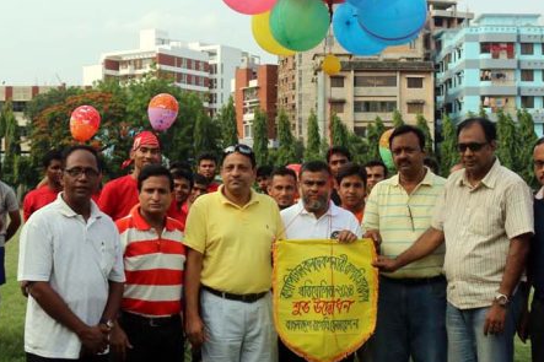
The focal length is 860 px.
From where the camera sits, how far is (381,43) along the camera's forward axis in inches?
341

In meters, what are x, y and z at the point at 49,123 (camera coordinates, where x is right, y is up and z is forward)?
(-12.85, 3.36, 50.28)

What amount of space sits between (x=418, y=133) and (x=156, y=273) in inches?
77.6

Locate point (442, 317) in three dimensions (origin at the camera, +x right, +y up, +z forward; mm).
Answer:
(1122, -894, 5629)

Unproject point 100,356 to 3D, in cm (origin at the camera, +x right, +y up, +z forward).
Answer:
(-96, -98, 487)

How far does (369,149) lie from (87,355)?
150ft

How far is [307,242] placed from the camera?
5.49m

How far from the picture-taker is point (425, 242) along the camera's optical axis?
552 centimetres

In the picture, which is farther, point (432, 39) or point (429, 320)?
point (432, 39)

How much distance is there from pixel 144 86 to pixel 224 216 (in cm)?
5079

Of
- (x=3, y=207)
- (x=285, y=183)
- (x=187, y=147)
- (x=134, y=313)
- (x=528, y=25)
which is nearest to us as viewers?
(x=134, y=313)

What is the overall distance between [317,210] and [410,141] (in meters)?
0.78

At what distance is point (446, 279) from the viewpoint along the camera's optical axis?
5606 mm

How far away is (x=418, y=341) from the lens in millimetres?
5654

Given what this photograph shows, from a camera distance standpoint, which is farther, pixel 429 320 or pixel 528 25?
pixel 528 25

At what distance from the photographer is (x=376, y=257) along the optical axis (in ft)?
18.6

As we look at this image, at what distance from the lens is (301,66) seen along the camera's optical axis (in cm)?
6782

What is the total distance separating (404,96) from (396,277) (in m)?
62.3

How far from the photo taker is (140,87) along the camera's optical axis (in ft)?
182

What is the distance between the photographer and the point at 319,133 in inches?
2288

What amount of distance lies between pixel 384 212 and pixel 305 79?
6255 cm

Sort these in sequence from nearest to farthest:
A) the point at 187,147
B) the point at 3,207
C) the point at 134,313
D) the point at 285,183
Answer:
the point at 134,313 < the point at 285,183 < the point at 3,207 < the point at 187,147
